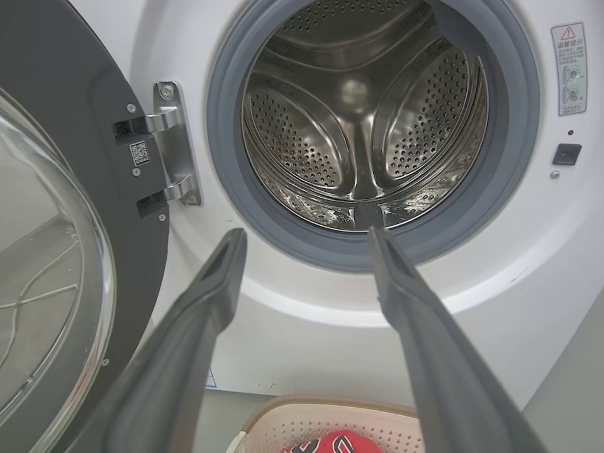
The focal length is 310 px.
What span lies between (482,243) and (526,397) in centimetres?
31.7

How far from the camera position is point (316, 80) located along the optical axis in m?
0.643

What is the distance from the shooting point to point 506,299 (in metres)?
0.382

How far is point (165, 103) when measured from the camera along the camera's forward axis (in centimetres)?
32.7

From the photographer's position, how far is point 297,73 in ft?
2.099

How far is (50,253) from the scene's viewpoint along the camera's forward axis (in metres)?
0.249

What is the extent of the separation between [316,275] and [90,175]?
28.0 centimetres

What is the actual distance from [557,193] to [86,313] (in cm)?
46.5

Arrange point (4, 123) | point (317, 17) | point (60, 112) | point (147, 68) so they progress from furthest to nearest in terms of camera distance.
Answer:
point (317, 17) > point (147, 68) > point (60, 112) > point (4, 123)

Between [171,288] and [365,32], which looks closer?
[171,288]

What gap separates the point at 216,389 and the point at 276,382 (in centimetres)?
13.8

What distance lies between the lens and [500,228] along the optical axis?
0.356 meters

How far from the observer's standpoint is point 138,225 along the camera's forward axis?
31.4 cm

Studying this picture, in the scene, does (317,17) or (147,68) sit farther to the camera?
(317,17)

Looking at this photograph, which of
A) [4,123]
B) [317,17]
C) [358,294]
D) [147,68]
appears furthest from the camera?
[317,17]

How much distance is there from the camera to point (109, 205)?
28.2 cm

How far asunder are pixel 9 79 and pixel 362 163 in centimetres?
63.8

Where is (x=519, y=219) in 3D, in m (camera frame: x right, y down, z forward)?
(0.250, -0.007, 0.346)

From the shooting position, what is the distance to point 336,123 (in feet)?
2.248

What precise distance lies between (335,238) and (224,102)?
236 millimetres

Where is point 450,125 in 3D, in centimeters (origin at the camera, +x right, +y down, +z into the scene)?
(33.6, -22.9, 68.4)

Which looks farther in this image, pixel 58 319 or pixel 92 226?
pixel 58 319

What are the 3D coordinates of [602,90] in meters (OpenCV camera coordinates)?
(0.279, -0.126, 0.264)
